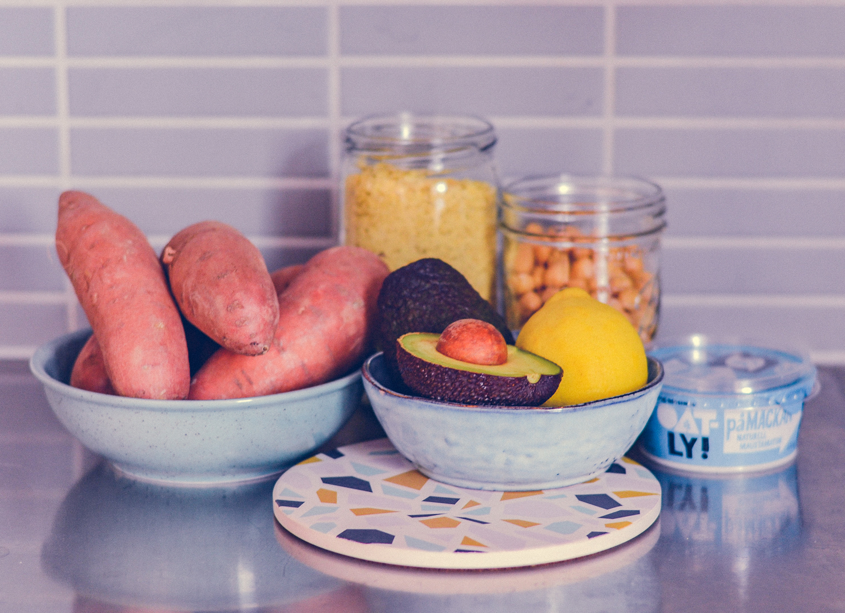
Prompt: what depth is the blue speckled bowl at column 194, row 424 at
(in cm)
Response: 74.9

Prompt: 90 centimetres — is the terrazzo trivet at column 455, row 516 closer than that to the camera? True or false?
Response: True.

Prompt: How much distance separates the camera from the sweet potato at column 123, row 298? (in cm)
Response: 77.9

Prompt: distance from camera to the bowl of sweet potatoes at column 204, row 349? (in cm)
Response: 82.2

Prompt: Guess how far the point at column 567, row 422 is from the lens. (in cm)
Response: 71.7

